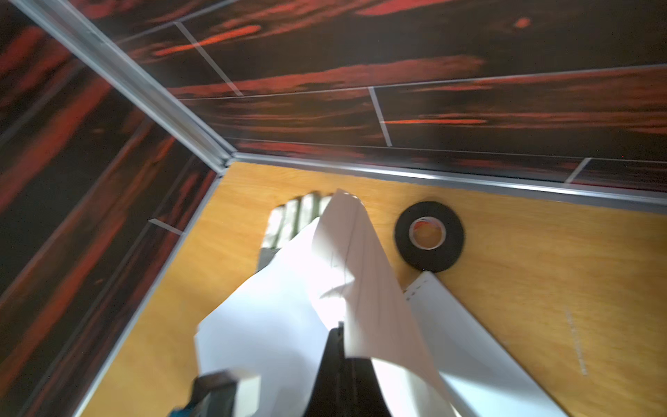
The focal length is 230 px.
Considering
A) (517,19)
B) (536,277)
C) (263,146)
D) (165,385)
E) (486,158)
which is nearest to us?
(517,19)

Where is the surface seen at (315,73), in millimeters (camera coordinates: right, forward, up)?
(-25, 282, 150)

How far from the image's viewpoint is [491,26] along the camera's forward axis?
17.9 cm

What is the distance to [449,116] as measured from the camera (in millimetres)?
268

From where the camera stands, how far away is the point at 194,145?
1.719ft

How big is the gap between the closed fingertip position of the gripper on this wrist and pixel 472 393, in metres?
0.22

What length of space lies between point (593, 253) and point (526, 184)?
0.10 meters

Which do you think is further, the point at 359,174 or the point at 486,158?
the point at 359,174

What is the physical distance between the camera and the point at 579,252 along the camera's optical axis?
9.79 inches

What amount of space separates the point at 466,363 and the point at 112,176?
62.2 cm

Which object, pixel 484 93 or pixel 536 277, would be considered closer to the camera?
pixel 484 93

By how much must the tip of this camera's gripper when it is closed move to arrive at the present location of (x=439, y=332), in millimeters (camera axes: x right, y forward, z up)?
(116, 167, -81)

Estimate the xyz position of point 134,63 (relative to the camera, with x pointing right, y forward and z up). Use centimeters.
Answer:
(-34.7, 40.0, 23.0)

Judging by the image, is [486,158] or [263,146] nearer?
[486,158]

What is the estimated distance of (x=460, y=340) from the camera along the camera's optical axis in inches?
9.91

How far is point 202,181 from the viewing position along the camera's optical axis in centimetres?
57.2

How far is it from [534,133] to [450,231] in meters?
0.13

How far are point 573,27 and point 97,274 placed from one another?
72.2 centimetres

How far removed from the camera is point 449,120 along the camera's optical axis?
27.3 centimetres

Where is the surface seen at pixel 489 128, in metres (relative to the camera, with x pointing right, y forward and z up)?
(0.172, 0.263, 0.082)

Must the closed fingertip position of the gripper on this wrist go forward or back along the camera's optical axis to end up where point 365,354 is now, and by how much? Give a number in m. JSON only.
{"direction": "back", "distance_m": 0.018}

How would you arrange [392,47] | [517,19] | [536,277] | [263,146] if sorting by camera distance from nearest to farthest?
[517,19] < [392,47] < [536,277] < [263,146]

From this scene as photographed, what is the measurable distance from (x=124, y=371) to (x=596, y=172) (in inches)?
28.84

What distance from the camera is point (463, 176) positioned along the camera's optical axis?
336 millimetres

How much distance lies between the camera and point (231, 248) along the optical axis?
0.44 m

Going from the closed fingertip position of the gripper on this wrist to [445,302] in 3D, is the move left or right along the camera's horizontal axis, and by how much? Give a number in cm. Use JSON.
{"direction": "right", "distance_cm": 12.6}

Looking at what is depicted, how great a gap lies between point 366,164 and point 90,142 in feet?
1.59
